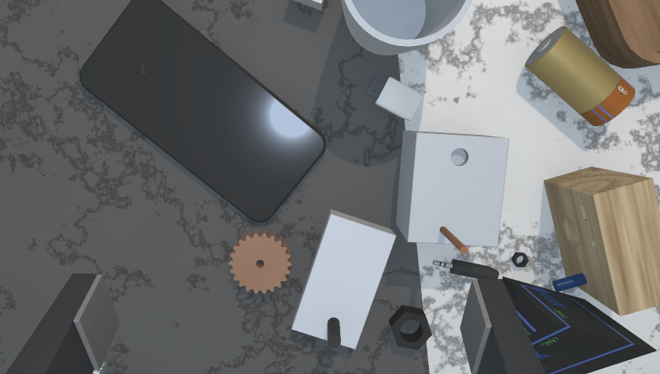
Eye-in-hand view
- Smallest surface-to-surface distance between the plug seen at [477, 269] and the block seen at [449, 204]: 0.9 inches
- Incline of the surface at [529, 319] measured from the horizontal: 90°
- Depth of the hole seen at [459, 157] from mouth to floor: 0.2 inches
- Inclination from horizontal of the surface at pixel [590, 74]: 1°
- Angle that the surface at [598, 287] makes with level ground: 90°
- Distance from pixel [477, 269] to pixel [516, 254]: 1.2 inches
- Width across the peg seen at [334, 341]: 0.3 inches
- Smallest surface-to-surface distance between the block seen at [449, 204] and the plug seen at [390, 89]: 0.3 inches
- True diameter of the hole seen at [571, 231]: 0.8 inches
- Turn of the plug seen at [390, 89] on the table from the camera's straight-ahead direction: 59°
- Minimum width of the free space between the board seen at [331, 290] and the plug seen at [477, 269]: 1.3 inches
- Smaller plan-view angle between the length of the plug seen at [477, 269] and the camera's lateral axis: 12°
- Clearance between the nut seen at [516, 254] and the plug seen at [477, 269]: 0.5 inches
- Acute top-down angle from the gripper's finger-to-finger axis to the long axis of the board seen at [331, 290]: 72°
